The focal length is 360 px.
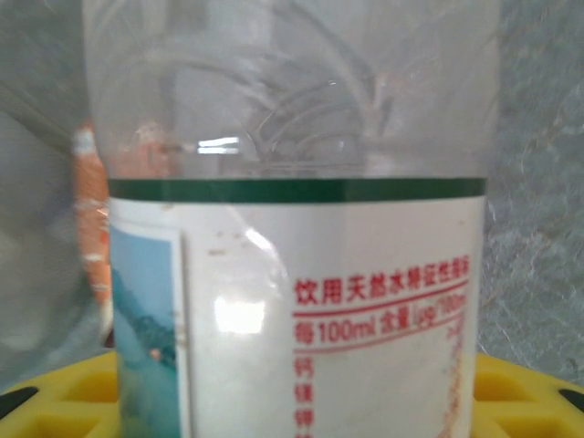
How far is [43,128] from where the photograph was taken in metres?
0.311

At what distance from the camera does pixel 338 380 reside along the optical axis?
4.8cm

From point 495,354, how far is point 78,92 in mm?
378

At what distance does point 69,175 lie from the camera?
9.10 inches

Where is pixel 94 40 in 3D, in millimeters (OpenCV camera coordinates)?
(-163, -142, 286)

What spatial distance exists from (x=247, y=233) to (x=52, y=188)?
219 mm

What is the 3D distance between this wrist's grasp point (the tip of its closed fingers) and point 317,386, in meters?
0.048

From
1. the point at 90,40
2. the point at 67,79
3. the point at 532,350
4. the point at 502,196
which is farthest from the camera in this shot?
the point at 67,79

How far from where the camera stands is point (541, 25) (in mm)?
250

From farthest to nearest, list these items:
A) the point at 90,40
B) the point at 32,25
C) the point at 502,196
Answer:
the point at 32,25 > the point at 90,40 > the point at 502,196

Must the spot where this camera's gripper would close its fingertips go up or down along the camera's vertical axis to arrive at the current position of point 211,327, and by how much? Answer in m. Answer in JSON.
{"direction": "up", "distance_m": 0.021}

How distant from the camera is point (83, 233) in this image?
20.4cm

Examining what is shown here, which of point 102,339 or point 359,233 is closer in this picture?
point 359,233

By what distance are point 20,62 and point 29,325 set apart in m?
0.271

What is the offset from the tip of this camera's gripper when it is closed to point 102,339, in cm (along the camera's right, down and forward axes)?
(-13.0, 4.8, 14.4)

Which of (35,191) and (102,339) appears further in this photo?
(102,339)

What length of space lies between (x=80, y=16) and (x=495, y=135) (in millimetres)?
388

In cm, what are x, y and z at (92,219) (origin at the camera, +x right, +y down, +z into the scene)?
(-11.7, 0.2, 20.3)

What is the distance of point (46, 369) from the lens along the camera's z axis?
0.241 m

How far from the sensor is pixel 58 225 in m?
0.217

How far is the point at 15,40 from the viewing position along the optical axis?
35.4 centimetres

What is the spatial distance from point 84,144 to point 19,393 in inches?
7.30

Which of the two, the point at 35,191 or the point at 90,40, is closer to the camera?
the point at 35,191

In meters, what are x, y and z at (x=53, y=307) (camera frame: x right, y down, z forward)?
(-0.155, 0.058, 0.226)

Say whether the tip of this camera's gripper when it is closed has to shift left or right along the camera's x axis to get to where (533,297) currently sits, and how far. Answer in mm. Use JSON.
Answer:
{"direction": "right", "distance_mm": 134}

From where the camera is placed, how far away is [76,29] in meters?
0.343

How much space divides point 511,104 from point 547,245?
96 mm
